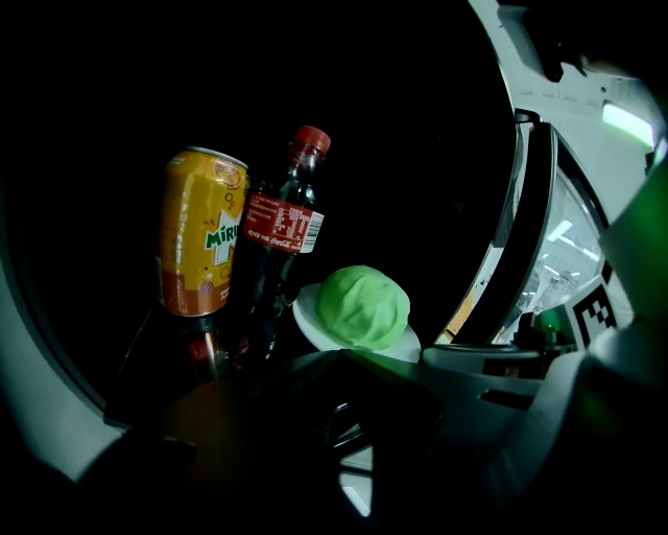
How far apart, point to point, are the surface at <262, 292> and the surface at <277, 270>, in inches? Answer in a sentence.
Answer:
A straight line from the surface at <262, 292> to the surface at <277, 270> would be 0.7 in long.
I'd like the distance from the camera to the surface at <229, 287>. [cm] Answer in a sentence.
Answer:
The estimated depth of the surface at <229, 287> from the camera is 8.1 cm.
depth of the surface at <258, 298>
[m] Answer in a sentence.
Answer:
The camera is separated from the surface at <258, 298> by 0.088 m.
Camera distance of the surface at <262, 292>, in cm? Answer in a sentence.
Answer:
Relative to the camera, the surface at <262, 292> sits at a depth of 8.7 cm.
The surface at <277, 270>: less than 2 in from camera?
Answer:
nope
